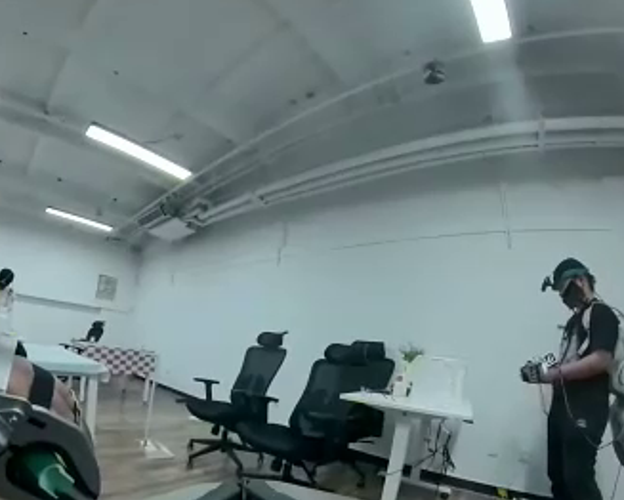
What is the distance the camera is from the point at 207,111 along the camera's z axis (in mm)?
3175

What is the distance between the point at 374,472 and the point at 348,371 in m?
1.00

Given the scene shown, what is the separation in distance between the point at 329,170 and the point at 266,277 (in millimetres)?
1441

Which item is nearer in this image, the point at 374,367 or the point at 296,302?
the point at 374,367

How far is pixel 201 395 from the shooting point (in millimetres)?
3405

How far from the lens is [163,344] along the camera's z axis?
4239 millimetres

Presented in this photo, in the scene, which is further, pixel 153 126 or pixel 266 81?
pixel 153 126

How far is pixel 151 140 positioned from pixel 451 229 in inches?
140.37

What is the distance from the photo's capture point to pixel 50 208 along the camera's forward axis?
3.72 metres

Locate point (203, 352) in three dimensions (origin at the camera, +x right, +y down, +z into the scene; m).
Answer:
(-1.518, 1.394, 3.669)

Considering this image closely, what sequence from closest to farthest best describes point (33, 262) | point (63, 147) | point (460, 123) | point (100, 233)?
point (460, 123) < point (63, 147) < point (33, 262) < point (100, 233)

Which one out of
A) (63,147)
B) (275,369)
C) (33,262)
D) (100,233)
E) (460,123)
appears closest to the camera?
(275,369)

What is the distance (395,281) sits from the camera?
268.7 cm

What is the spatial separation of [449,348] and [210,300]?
309.5 cm

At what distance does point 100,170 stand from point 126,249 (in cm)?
198.1

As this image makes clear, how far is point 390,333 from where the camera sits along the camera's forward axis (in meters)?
2.53

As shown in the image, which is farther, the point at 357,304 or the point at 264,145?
the point at 264,145

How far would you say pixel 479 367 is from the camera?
2.06 metres

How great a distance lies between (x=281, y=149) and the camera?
132.45 inches

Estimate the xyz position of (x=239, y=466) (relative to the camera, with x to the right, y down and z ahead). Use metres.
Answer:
(-0.449, 1.448, 1.535)

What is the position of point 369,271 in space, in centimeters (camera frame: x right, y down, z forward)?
(55.3, 19.9, 285.6)

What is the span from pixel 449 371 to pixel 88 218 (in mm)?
5472

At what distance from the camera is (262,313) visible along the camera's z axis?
3.35 metres
